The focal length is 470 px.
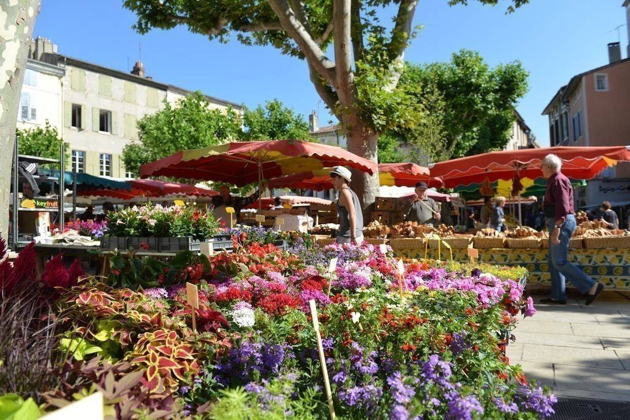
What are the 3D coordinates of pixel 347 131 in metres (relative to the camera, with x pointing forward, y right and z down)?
(9.05, 0.63, -1.49)

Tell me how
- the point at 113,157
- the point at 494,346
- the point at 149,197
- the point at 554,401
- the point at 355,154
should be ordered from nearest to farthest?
the point at 554,401
the point at 494,346
the point at 355,154
the point at 149,197
the point at 113,157

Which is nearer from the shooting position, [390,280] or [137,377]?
[137,377]

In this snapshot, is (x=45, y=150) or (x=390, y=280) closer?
(x=390, y=280)

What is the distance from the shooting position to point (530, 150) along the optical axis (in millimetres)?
8094

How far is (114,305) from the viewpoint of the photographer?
2.38 metres

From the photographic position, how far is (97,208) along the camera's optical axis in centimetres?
2783

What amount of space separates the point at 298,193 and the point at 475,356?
31.6m

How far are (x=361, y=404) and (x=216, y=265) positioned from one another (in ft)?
6.01

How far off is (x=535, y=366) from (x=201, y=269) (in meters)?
2.76

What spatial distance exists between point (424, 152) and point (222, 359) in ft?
75.9

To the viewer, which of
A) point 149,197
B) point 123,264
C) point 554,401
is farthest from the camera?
point 149,197

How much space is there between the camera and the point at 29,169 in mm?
7320

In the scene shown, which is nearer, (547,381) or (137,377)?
(137,377)

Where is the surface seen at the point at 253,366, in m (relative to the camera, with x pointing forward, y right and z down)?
(2.00, -0.26, 0.66)

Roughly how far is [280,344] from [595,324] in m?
4.43

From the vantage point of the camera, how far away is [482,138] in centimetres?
3216

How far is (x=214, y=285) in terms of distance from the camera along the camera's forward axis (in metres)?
3.09

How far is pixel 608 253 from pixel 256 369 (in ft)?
20.4

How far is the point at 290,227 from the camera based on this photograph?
8734mm

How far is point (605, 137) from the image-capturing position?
31047mm

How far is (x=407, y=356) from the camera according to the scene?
6.84 ft

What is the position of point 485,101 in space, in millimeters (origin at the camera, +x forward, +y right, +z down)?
(30250, 10848, -6905)
